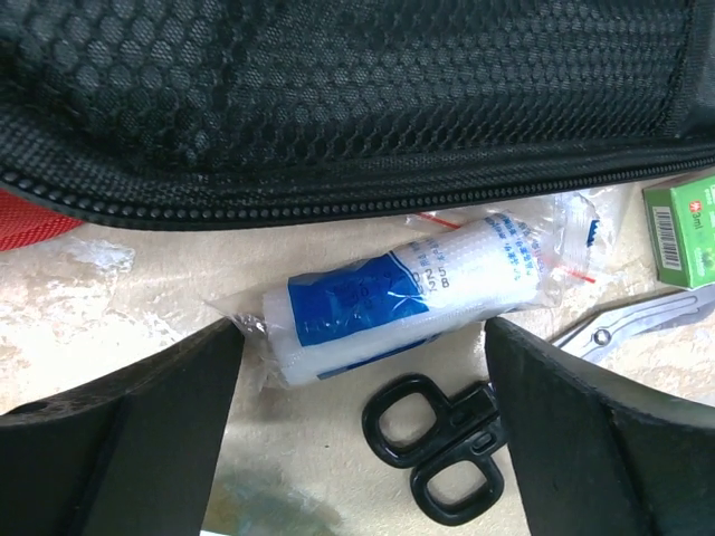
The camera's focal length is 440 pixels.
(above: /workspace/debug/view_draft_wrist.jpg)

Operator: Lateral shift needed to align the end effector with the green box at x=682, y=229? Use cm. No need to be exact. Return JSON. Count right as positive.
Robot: {"right_cm": 11}
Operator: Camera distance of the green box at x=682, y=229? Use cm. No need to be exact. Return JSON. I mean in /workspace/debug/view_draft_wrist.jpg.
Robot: {"result_cm": 14}
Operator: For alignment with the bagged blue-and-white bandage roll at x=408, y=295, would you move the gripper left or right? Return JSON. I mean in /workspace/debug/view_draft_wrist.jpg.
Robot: {"result": "right"}
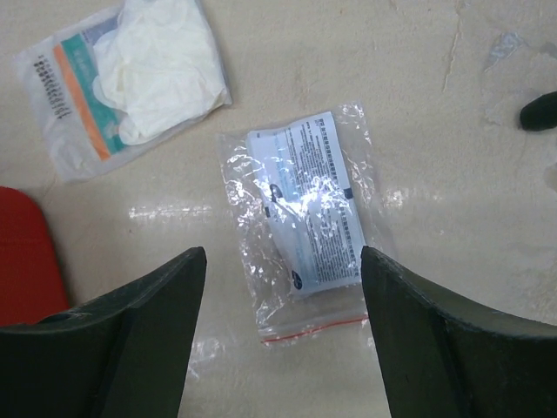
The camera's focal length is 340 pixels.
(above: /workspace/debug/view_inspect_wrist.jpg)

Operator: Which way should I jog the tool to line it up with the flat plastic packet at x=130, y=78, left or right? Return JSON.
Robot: {"result": "left"}
